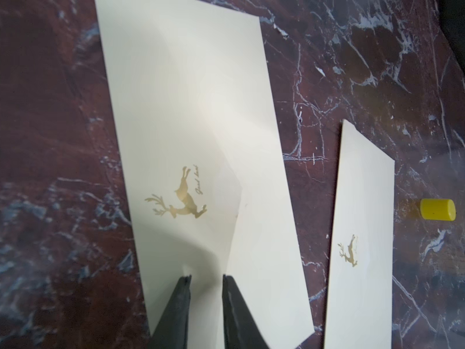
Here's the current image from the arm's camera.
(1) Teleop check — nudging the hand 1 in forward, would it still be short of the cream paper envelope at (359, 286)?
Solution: yes
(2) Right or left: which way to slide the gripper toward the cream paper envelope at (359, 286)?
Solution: right
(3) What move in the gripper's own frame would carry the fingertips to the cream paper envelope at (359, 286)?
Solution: 5.4 in right, then 2.9 in down, then 2.0 in forward
